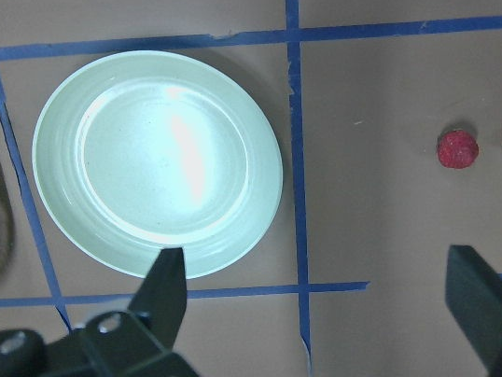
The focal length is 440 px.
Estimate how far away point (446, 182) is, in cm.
37.8
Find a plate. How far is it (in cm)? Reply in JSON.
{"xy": [157, 155], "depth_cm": 36.1}
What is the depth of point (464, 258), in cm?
13.2
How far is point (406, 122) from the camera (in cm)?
35.8
